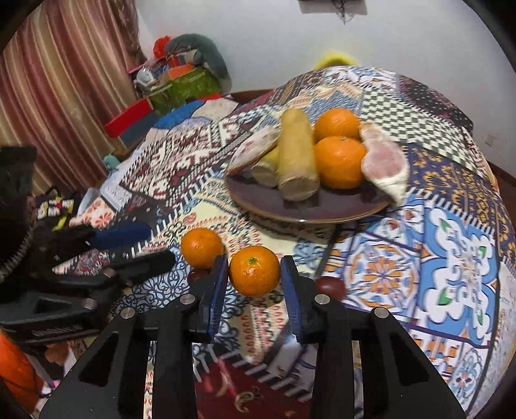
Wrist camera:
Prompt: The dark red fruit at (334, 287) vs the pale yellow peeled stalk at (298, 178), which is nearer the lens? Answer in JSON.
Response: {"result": "dark red fruit"}

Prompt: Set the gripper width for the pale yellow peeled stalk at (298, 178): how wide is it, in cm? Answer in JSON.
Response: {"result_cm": 3.1}

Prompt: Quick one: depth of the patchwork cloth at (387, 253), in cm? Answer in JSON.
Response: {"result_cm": 13.3}

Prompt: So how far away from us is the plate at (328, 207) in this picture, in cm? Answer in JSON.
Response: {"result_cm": 17.2}

